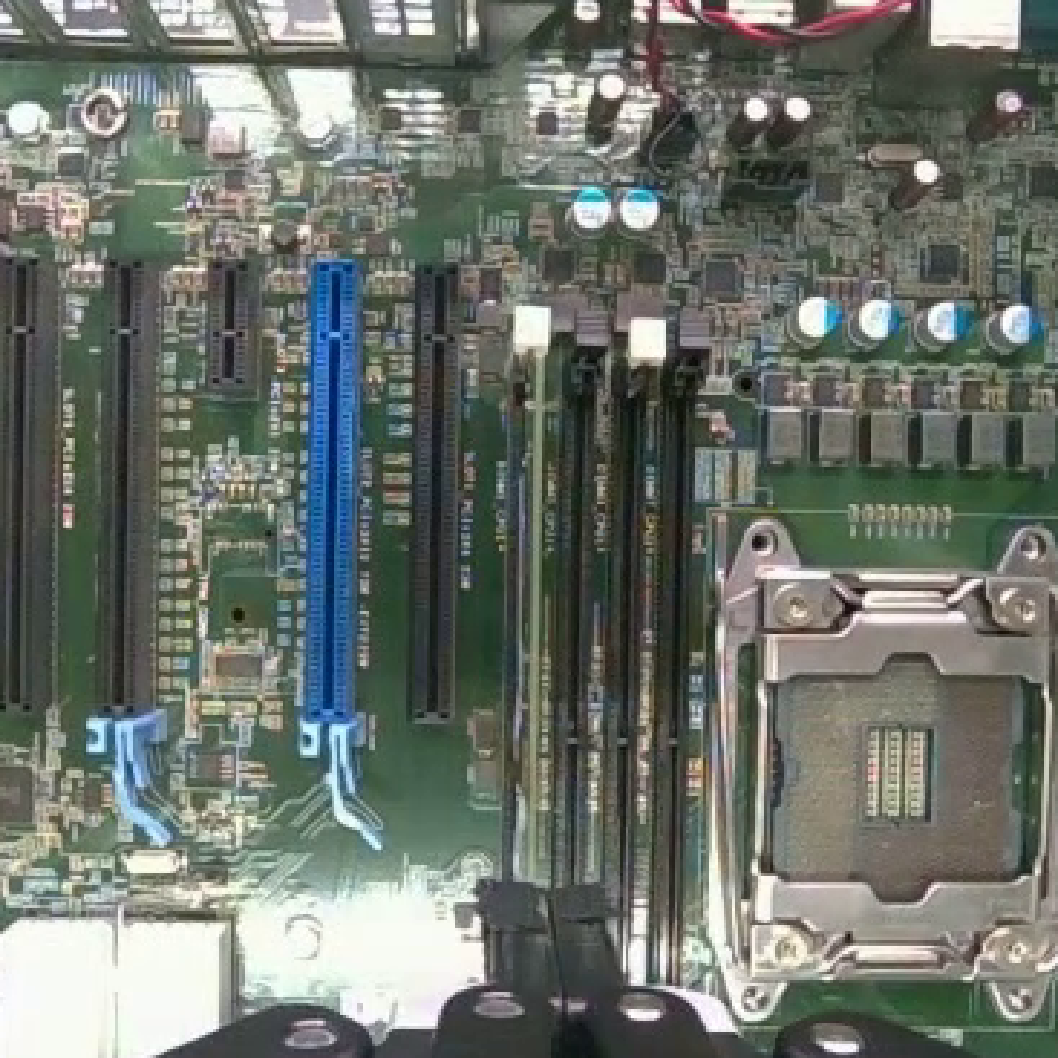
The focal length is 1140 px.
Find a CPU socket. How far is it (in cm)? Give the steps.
Position in the image: (895, 805)
Opposite edges: (905, 974), (909, 571)
Size in the image = √((909 − 905)² + (974 − 571)²) = 403 px
Real size ≈ 8.2 cm
Distance = focal length × real size / size in the image = 1140 × 8.2 / 403 = 23.2 cm
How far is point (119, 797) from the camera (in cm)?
21.5
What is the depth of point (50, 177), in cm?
22.9
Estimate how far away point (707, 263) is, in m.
0.232
